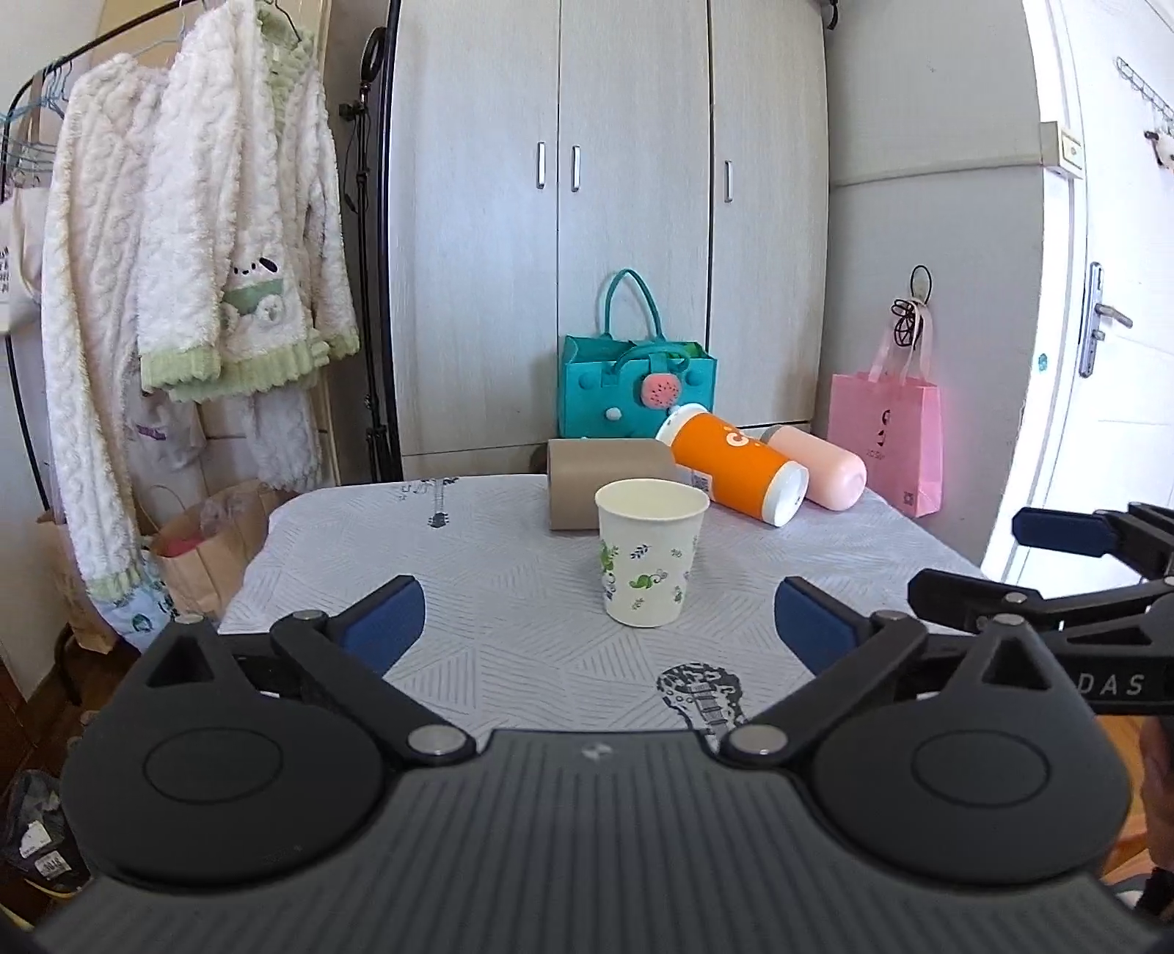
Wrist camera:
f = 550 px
Operator: If a sensor reports each object's distance from the lens in meters, which reading would be higher, the white paper cup or the orange tumbler?
Robot: the orange tumbler
Operator: Of the two upright gridlines in a rule-of-thirds overlay, which one, right or left, is more distant from the pink bottle at pixel <822, 467>?
Robot: left
